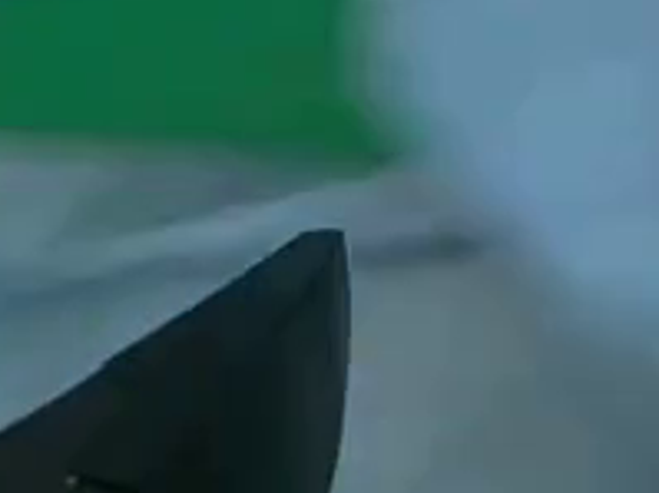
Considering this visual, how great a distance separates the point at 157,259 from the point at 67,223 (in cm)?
3.1

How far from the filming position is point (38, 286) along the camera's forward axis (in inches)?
12.70

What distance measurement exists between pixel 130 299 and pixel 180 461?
25.5 cm

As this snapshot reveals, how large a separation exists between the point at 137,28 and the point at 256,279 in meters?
0.255

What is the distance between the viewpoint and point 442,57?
294 millimetres

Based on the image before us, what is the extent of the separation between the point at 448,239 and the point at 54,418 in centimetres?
22.7

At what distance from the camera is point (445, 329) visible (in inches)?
11.49

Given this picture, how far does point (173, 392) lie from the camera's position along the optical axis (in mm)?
73

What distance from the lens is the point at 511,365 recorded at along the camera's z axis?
285 millimetres

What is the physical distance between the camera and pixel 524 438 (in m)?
0.282

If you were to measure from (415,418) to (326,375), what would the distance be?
20.3 centimetres

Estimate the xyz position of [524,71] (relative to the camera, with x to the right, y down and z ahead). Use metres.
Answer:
(0.054, -0.048, 0.285)

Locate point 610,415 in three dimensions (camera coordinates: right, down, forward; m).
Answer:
(0.073, 0.043, 0.273)

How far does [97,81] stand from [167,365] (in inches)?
10.70

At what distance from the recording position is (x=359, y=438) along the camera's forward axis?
29.9 centimetres

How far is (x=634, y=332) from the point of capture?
10.65 inches

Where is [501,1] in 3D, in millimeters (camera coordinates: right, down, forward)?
(48, -68, 288)

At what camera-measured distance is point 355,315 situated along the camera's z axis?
0.301 metres
